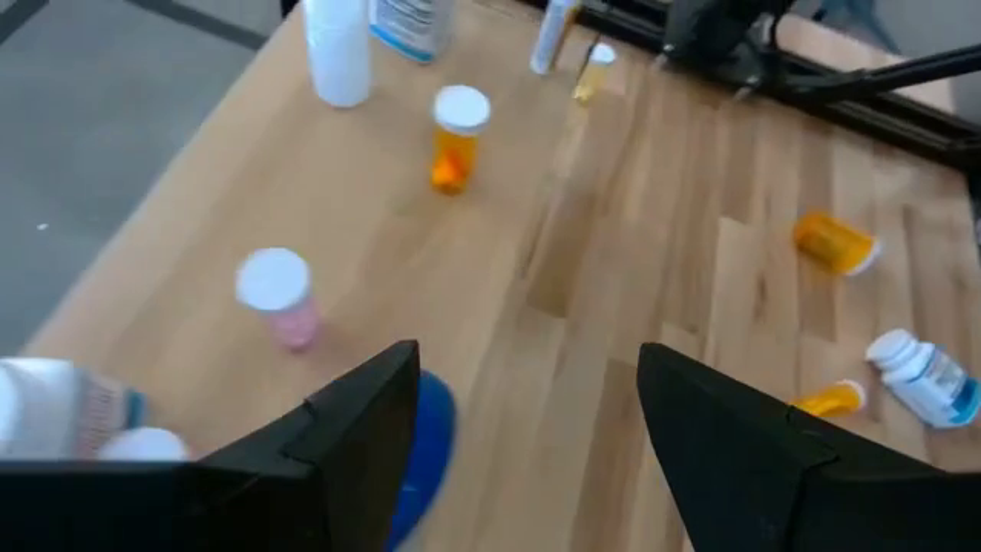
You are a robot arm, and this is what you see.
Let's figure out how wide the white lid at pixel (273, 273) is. ~3cm.
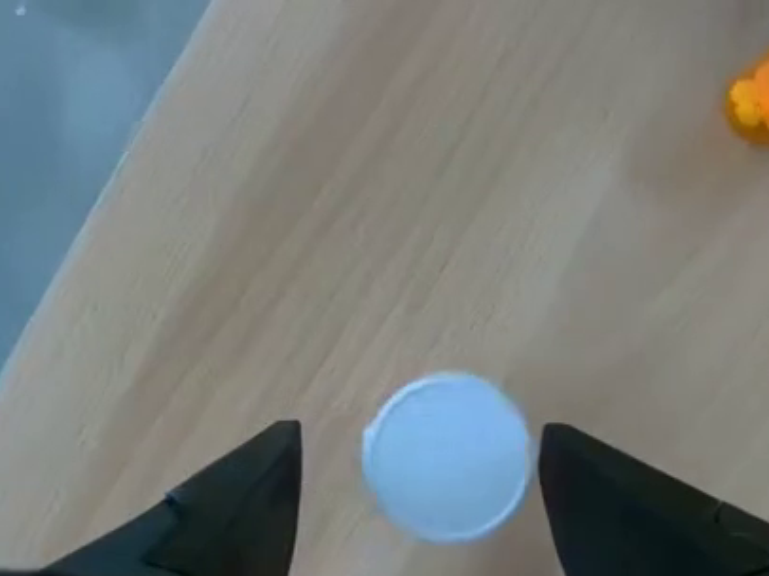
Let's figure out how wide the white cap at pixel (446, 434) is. ~3cm.
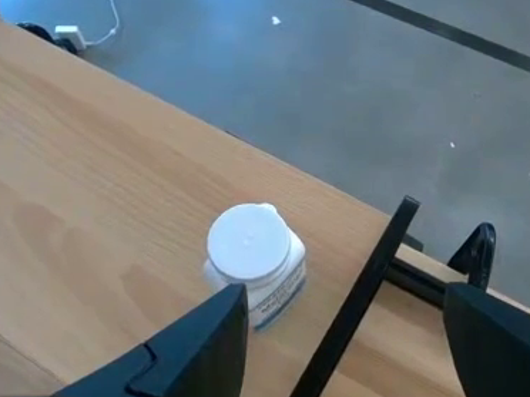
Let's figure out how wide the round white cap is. ~4cm.
